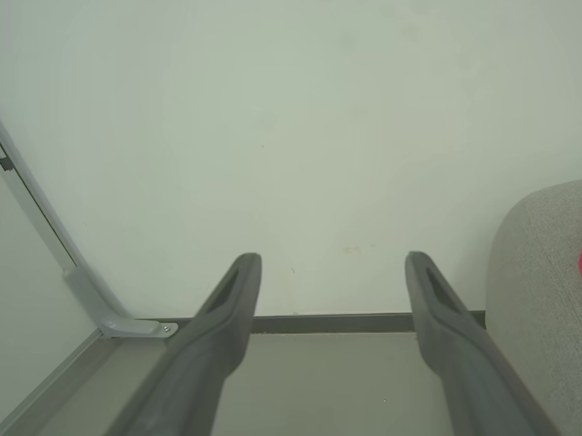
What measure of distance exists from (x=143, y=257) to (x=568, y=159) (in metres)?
0.818

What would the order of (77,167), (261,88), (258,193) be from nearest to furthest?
(261,88) → (258,193) → (77,167)

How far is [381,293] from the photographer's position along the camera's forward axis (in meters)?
0.687

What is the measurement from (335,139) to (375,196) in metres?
0.113

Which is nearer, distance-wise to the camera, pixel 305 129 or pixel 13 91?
pixel 305 129

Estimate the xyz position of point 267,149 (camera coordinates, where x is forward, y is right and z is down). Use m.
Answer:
(0.623, -0.036, -0.113)

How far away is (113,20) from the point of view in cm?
60.7

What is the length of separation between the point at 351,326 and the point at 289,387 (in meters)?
0.175

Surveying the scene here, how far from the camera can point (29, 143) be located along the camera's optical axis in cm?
78.0

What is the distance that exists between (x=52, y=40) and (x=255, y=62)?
13.75 inches

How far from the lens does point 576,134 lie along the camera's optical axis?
0.452 meters

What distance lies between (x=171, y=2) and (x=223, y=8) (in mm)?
81

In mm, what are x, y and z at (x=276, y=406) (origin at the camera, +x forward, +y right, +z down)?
(651, -28, 347)

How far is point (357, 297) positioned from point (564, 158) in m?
0.428

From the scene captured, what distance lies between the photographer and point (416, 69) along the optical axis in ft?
1.617

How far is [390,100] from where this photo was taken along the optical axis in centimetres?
52.2

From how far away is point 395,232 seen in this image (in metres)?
0.615

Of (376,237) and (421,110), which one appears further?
(376,237)

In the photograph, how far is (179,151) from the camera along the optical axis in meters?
0.680

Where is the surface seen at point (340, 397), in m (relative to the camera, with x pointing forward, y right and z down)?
(0.623, 0.088, 0.323)

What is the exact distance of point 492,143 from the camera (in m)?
0.498

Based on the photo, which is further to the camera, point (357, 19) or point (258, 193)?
point (258, 193)

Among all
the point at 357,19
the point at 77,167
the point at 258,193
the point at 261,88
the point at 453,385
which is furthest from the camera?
the point at 77,167
